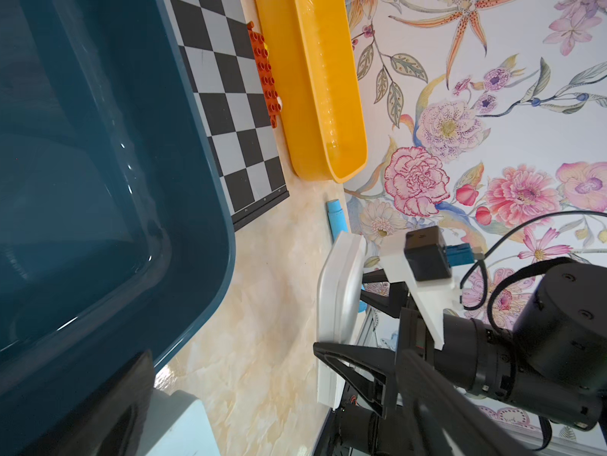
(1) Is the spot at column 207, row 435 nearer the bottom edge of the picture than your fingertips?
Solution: yes
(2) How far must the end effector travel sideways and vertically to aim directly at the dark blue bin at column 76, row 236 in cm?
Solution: left 13 cm and up 0 cm
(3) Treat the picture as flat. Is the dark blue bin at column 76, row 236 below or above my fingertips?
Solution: above
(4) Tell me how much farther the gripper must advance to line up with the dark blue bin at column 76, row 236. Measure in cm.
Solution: 9 cm
